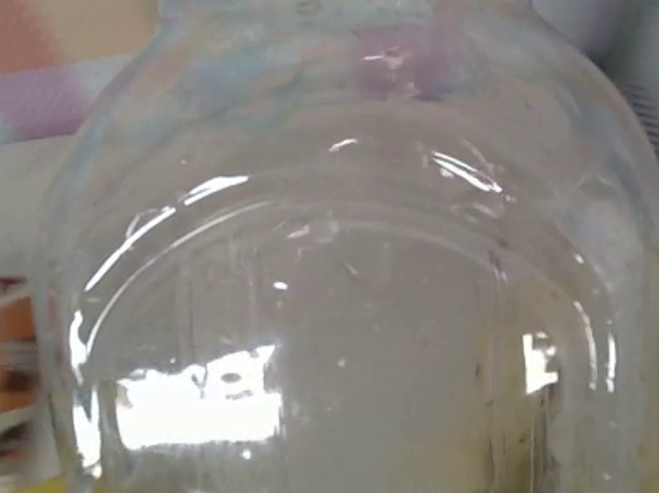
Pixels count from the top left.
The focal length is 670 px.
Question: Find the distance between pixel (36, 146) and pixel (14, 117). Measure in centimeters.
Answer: About 3.3 centimeters.

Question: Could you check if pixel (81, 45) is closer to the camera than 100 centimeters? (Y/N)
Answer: Y.

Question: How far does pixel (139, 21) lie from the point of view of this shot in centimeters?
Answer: About 58.0 centimeters.

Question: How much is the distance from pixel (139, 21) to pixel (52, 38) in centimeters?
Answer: About 7.7 centimeters.

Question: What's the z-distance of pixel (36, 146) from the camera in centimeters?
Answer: About 66.7 centimeters.

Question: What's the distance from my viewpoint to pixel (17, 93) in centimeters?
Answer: About 63.4 centimeters.

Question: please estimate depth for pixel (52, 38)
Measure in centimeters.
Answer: About 58.5 centimeters.

